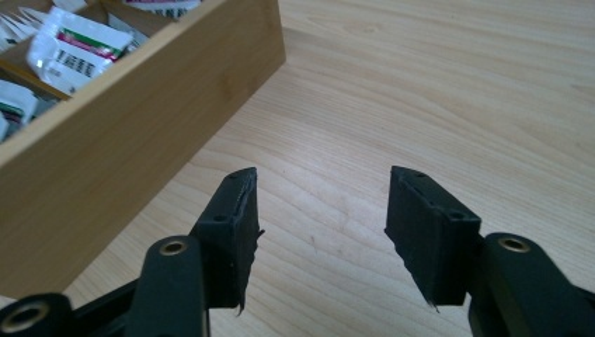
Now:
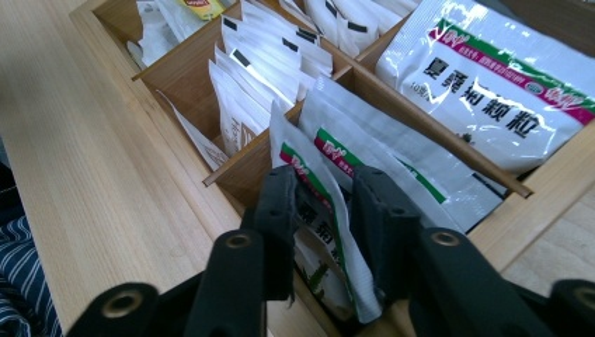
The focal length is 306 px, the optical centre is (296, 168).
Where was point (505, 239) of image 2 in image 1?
[45, 123]
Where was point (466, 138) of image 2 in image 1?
[73, 89]
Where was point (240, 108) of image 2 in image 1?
out of view
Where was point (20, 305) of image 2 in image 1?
out of view
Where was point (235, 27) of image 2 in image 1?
out of view
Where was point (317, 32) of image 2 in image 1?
out of view
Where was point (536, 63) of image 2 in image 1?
[98, 38]
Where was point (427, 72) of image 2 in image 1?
[56, 59]
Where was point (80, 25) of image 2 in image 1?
out of view
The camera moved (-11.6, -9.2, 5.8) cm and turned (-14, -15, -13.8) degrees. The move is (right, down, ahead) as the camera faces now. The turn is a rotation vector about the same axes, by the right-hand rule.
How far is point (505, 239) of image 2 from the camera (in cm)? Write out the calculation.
Match in image 1: (45, 123)
Lens distortion: small
With the camera's turn undone = (45, 123) rotated by (14, 15, 13.8) degrees = (167, 9)
Disparity in x = 167 − 505 = -338 px
Pixels from centre = 167 − 296 = -129 px
Depth = (focal length × move right − pixels from centre × move ahead) / disparity = (306 × (-11.6) − (-129) × 5.8) / (-338) = (-3549.6 − (-748.2)) / (-338) = -2801.4 / (-338) = 8.3 cm
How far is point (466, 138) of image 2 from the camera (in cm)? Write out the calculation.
Match in image 1: (73, 89)
Lens distortion: small
With the camera's turn undone = (73, 89) rotated by (14, 15, 13.8) degrees = (193, -22)
Disparity in x = 193 − 466 = -273 px
Pixels from centre = 193 − 296 = -103 px
Depth = (focal length × move right − pixels from centre × move ahead) / disparity = (306 × (-11.6) − (-103) × 5.8) / (-273) = (-3549.6 − (-597.4)) / (-273) = -2952.2 / (-273) = 10.8 cm
